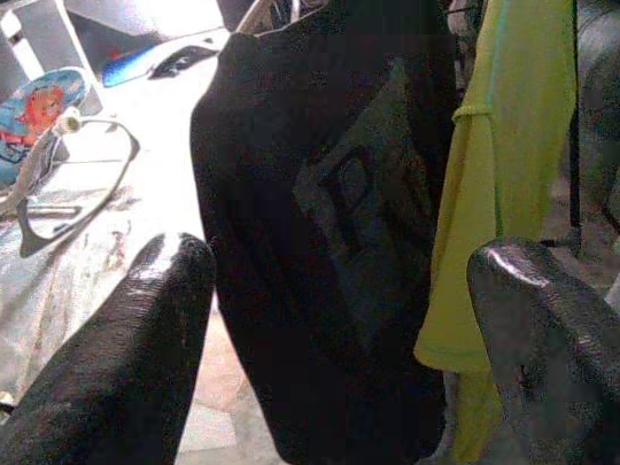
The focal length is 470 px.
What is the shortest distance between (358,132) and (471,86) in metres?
0.130

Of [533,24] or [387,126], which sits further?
[387,126]

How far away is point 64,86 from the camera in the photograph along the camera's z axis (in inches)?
59.71

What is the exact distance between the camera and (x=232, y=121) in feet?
0.935

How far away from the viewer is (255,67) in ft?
0.959

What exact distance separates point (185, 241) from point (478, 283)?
61 mm

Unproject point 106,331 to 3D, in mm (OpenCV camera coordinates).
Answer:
(-29, 14, 65)

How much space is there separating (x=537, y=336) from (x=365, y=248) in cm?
37.1

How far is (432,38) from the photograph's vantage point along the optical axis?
471mm

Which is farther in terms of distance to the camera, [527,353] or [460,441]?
[460,441]

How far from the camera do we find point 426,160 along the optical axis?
516mm

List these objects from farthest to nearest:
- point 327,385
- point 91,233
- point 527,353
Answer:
point 91,233 > point 327,385 > point 527,353

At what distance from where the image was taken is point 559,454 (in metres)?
0.068

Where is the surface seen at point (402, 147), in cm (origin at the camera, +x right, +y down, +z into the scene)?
(9.3, -8.6, 46.8)

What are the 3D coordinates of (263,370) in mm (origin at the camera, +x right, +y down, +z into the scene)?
(-37, 111, 374)

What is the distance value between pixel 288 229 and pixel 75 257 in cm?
112.5

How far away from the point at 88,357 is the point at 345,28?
346 millimetres

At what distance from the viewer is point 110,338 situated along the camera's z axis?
0.210 feet

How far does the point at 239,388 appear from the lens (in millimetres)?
876

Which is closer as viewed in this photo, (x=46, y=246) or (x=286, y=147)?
(x=286, y=147)

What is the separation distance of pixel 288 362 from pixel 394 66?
27.9cm

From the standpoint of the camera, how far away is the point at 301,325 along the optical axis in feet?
1.232

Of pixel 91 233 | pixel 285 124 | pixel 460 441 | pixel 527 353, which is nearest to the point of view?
pixel 527 353
